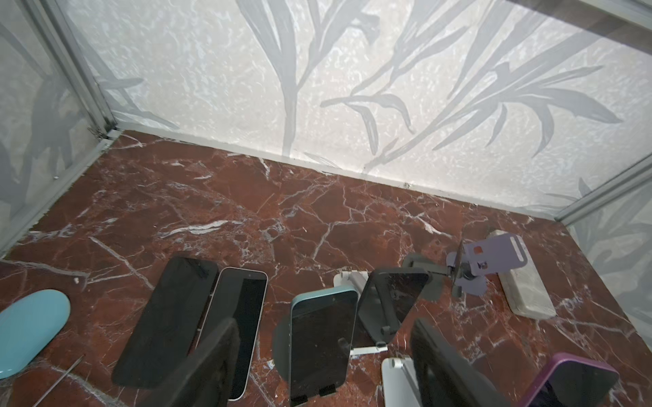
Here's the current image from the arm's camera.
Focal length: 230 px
> Tell me the horizontal and vertical moves to align the end effector with the teal-edged phone at [321, 338]. (in metres)
0.003 metres left and 0.140 metres down to line up with the teal-edged phone at [321, 338].
> How far does the hand need to go straight ahead to be even with the teal-edged phone at [321, 338], in metres?
The teal-edged phone at [321, 338]: 0.091 metres.
